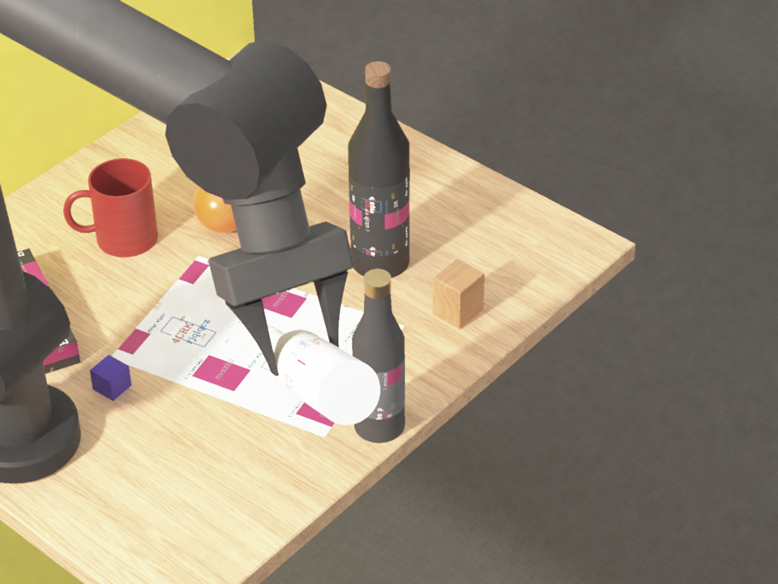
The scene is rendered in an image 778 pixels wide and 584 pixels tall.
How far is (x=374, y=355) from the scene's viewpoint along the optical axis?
207.9 cm

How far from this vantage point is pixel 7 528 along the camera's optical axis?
9.333 feet

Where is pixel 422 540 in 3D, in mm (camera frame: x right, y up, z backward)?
(58, -425, -3200)

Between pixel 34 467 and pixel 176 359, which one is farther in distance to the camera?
pixel 176 359

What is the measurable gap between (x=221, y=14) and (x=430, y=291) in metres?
0.592

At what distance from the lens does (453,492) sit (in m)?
3.280

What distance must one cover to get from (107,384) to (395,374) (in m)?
0.356

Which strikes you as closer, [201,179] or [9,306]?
[201,179]

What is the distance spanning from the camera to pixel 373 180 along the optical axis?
2274 mm

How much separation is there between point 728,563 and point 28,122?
1427 mm

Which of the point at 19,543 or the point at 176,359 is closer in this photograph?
the point at 176,359

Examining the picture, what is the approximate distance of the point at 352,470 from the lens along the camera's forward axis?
84.31 inches

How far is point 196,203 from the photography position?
242.1cm

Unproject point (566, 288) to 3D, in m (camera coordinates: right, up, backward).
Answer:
(0.225, 0.005, -2.368)

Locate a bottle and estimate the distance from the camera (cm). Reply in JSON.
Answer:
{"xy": [383, 357], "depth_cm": 208.0}

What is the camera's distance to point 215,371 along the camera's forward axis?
2262 mm

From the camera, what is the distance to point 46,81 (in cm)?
247.0

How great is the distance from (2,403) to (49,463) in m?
0.094
